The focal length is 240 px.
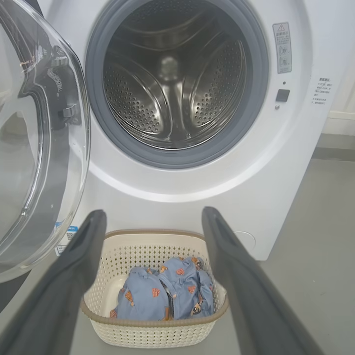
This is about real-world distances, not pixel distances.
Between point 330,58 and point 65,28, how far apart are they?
44.7 cm

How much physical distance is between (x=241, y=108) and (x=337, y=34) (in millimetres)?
188

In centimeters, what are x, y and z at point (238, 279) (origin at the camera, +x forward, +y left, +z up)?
(7.7, -1.9, -3.1)

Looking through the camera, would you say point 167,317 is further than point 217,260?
Yes

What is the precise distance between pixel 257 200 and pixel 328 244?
0.410 metres

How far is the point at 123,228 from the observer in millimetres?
594

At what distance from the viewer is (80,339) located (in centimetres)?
48.3

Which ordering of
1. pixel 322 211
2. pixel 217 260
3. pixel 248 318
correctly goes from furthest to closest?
1. pixel 322 211
2. pixel 217 260
3. pixel 248 318

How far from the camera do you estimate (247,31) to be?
40.2 centimetres

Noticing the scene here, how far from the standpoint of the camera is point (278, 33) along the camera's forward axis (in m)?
0.411

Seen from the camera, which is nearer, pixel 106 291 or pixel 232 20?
pixel 232 20

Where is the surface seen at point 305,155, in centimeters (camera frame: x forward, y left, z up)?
(51.9, -26.0, 4.5)

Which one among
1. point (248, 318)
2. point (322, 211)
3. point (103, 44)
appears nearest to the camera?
point (248, 318)

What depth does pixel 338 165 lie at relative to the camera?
1.348m

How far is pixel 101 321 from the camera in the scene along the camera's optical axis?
39.9 cm

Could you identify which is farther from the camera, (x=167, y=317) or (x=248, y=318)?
(x=167, y=317)

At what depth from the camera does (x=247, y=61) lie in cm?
44.1

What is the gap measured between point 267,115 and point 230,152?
10.3 centimetres

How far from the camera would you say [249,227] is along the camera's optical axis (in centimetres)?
61.9

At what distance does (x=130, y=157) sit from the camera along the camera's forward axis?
51.4 cm

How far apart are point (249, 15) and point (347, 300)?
2.273 ft

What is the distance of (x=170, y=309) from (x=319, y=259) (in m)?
0.492

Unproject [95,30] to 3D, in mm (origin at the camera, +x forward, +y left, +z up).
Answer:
(385, 134, 241)
